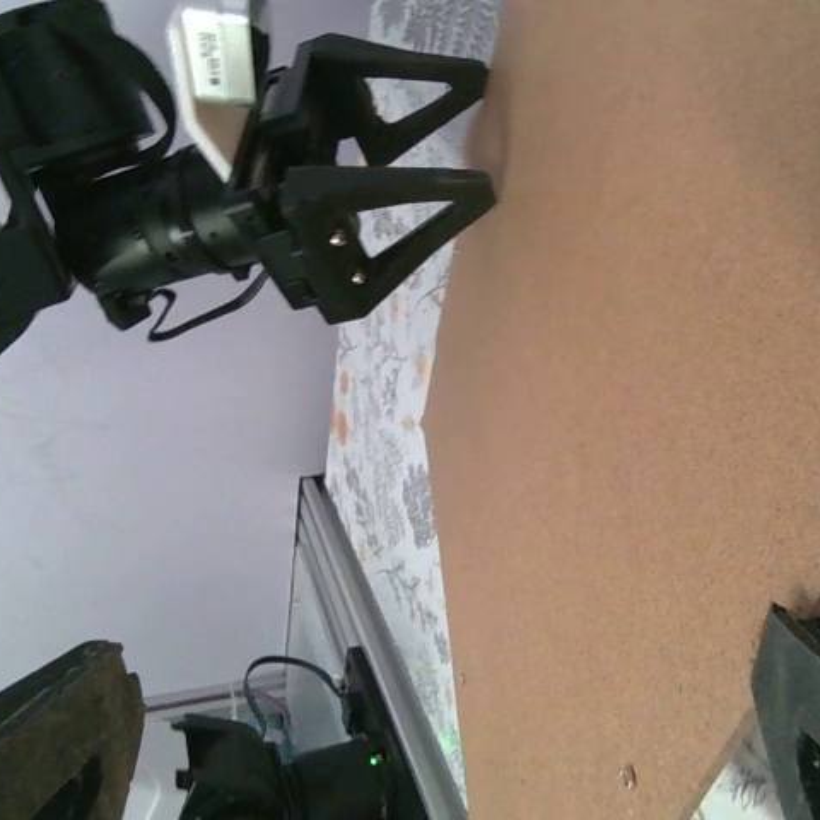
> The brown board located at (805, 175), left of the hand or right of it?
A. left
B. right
B. right
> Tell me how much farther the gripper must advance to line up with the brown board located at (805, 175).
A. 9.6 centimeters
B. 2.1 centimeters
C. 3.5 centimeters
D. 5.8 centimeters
D. 5.8 centimeters
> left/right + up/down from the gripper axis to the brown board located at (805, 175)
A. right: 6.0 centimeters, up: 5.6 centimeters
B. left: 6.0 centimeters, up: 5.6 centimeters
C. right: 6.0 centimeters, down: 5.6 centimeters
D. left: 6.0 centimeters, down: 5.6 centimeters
A. right: 6.0 centimeters, up: 5.6 centimeters
